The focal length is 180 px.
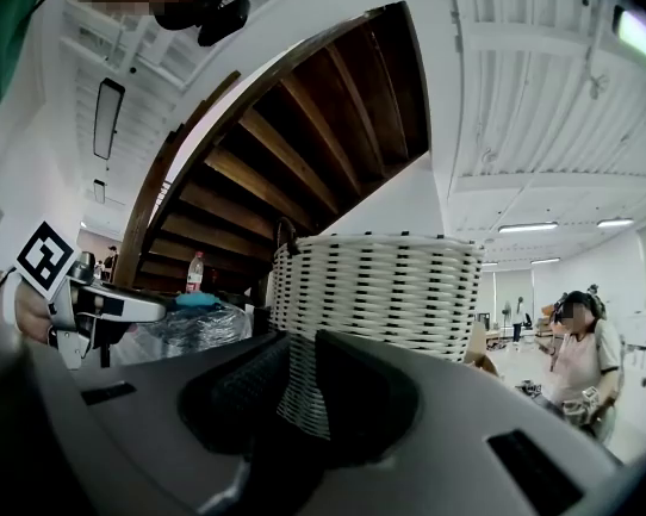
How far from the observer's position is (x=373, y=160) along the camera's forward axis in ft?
4.555

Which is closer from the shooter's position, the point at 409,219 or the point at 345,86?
the point at 345,86

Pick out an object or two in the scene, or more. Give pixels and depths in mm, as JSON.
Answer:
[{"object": "basket", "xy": [385, 294], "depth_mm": 189}]

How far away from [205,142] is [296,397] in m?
1.106

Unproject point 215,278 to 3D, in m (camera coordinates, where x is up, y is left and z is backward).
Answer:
(-0.195, 0.970, -1.450)

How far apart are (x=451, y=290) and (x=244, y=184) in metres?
1.173

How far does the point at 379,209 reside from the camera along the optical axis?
1.646 metres

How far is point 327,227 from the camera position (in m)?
1.835

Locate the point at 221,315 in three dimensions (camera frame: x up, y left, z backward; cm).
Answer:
(-23.8, 40.6, -64.3)

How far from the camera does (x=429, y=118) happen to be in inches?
40.26

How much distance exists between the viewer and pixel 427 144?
1444 millimetres

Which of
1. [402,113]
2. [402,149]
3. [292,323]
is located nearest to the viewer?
[292,323]

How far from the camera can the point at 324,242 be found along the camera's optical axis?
0.706 feet

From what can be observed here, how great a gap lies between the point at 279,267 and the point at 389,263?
0.181 metres

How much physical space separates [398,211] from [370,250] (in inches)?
62.33

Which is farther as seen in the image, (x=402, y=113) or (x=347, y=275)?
(x=402, y=113)

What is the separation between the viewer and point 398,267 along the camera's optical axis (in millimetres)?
184

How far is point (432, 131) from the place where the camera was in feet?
3.641
